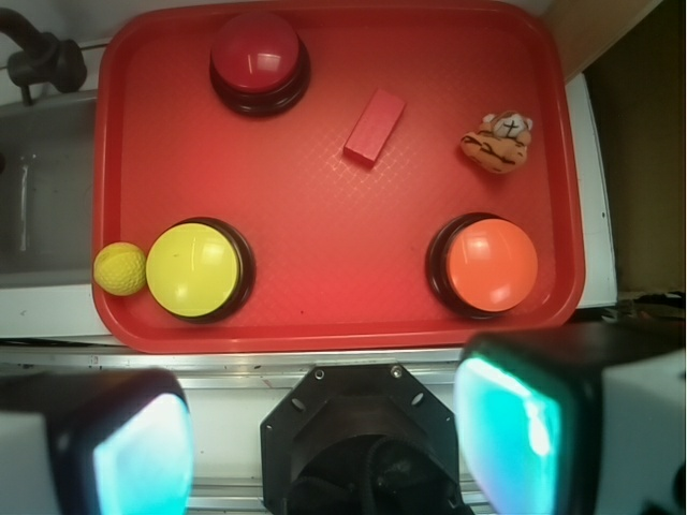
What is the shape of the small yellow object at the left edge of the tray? Spherical, like a ball
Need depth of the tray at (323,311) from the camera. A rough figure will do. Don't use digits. Twenty-nine centimetres
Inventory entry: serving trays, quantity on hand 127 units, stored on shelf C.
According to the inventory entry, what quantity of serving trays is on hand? 127 units
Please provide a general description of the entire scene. A red tray rests beside a grey sink and holds three dome-shaped push buttons in red, yellow and orange, together with a pinkish-red block, a small yellow ball and a small striped toy. Parts of a gripper, with a black mount and blurred fingers showing a blue-green glow, are visible at the bottom of the view.
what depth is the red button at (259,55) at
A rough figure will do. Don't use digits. Twenty-seven centimetres
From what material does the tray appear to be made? The tray appears to be made of plastic.
